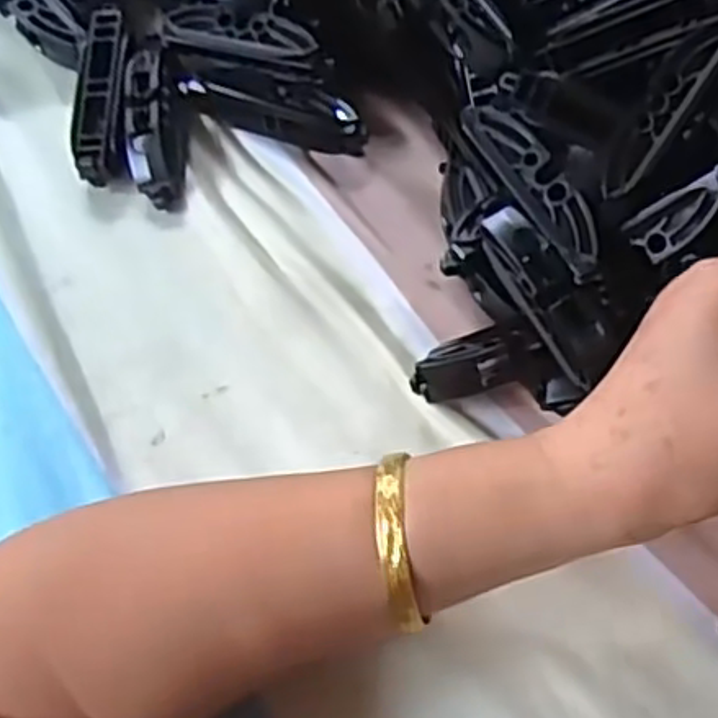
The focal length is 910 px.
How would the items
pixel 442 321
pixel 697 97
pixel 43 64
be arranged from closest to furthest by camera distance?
pixel 697 97 < pixel 442 321 < pixel 43 64

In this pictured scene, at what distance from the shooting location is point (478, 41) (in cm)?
37.7

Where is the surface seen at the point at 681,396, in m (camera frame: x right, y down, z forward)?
(0.086, 0.010, 0.234)

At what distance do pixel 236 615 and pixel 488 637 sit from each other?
0.307 feet

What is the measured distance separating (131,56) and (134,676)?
285mm

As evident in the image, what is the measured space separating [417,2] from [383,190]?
0.071 metres

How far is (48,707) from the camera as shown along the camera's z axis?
0.252 metres

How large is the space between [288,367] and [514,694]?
15.6 centimetres

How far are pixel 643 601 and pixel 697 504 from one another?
0.274ft

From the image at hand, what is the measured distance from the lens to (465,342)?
1.153 ft

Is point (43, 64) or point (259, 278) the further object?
point (43, 64)

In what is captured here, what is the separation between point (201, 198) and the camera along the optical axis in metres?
0.421

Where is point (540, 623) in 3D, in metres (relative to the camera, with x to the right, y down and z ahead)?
(0.063, 0.092, 0.301)

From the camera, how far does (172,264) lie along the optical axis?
0.405 metres

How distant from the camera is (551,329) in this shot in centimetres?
32.5

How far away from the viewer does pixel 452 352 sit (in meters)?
0.348

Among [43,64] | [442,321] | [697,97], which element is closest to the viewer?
[697,97]

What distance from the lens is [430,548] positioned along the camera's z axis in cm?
25.1

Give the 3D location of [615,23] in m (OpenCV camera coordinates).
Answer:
(0.099, -0.124, 0.360)

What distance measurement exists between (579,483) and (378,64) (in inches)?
10.10

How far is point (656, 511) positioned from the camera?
0.769 feet

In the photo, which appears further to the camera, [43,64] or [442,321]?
[43,64]
